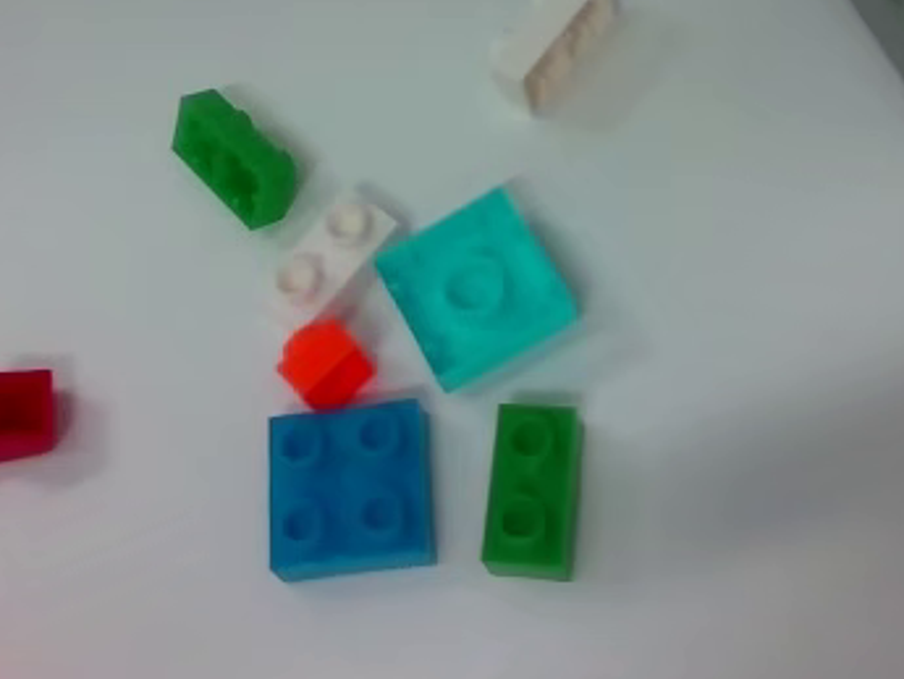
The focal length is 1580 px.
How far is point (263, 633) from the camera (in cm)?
31.1
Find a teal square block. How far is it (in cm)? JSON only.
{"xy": [478, 292], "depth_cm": 32.4}
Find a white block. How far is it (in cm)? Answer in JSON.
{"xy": [567, 22], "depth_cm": 34.3}
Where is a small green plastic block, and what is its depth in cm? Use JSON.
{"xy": [229, 153], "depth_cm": 34.9}
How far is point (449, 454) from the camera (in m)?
0.318
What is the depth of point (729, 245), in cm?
32.4
